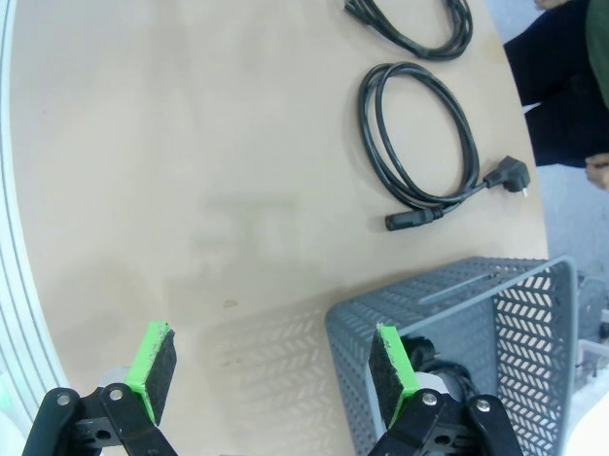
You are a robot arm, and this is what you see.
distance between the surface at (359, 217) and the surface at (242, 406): 0.220 metres
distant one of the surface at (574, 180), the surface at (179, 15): the surface at (574, 180)
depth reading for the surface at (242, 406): 0.316 metres
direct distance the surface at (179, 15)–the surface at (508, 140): 0.400 metres
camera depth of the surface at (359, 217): 0.338 metres
